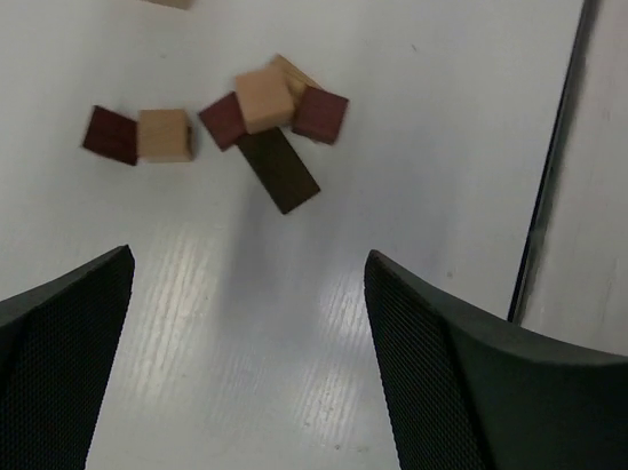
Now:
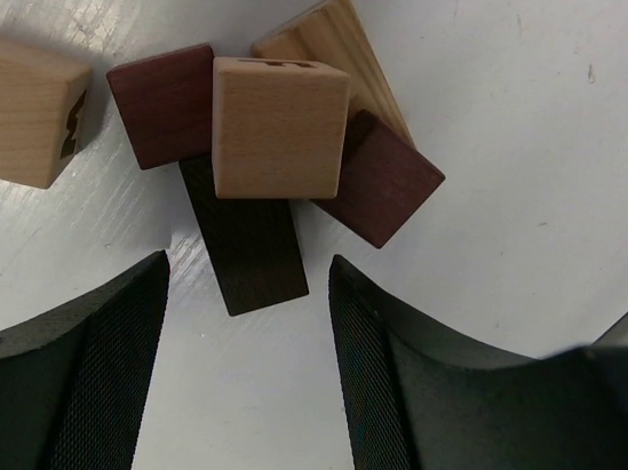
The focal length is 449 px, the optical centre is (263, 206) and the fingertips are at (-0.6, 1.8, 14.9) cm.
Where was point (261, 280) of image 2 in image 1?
[292, 188]
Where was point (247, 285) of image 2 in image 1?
[286, 193]
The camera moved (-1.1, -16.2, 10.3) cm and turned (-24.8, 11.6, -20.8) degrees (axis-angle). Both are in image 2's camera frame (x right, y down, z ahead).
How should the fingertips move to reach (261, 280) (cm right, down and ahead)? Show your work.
In image 1: (292, 188)
Lens distortion: small
Without the rotation = (292, 188) rotated by (24.8, -11.6, 20.8) degrees = (243, -24)
Disparity in y = -24 - 280 = -304 px
Pixels from centre = -24 - 206 = -230 px
Depth = (focal length * move down - pixels from centre * move ahead) / disparity = (449 * (-16.2) - (-230) * 10.3) / (-304) = (-7273.8 - (-2369)) / (-304) = -4904.8 / (-304) = 16.1 cm
Right of the camera = (x - centre x) * depth / focal length = (261 - 263) * 16.1 / 449 = -0.1 cm
Down from the camera = (y - centre y) * depth / focal length = (280 - 206) * 16.1 / 449 = 2.7 cm
Offset = (right, down, depth) - fingertips = (-0.1, 2.7, 16.1) - (-0.6, 1.8, 14.9) = (0.5, 0.9, 1.2) cm
Would the fingertips close on that exact spot? maybe
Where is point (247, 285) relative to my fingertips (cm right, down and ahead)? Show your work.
In image 1: (286, 193)
Lens distortion: small
Without the rotation = (286, 193) rotated by (24.8, -11.6, 20.8) degrees = (235, -22)
Disparity in y = -22 - 285 = -307 px
Pixels from centre = -22 - 206 = -228 px
Depth = (focal length * move down - pixels from centre * move ahead) / disparity = (449 * (-16.2) - (-228) * 10.3) / (-307) = (-7273.8 - (-2348.4)) / (-307) = -4925.4 / (-307) = 16.0 cm
Right of the camera = (x - centre x) * depth / focal length = (247 - 263) * 16.0 / 449 = -0.6 cm
Down from the camera = (y - centre y) * depth / focal length = (285 - 206) * 16.0 / 449 = 2.8 cm
Offset = (right, down, depth) - fingertips = (-0.6, 2.8, 16.0) - (-0.6, 1.8, 14.9) = (0.0, 1.0, 1.1) cm
Would the fingertips close on that exact spot? maybe
